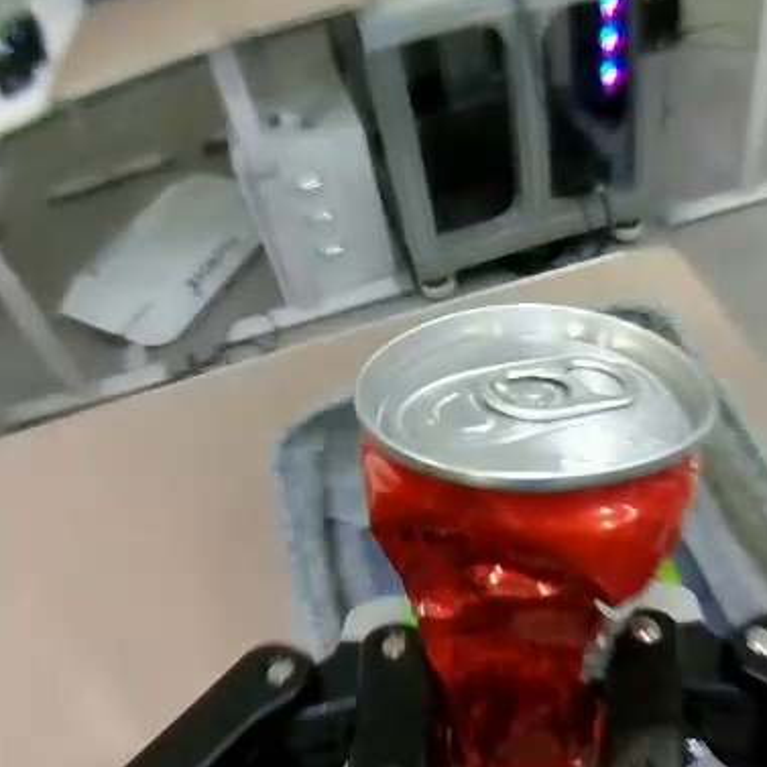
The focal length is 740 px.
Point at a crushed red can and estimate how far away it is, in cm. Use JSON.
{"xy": [532, 438], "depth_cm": 10.1}
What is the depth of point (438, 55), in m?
1.403
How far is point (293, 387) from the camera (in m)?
0.491
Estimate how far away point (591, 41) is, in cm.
144.1
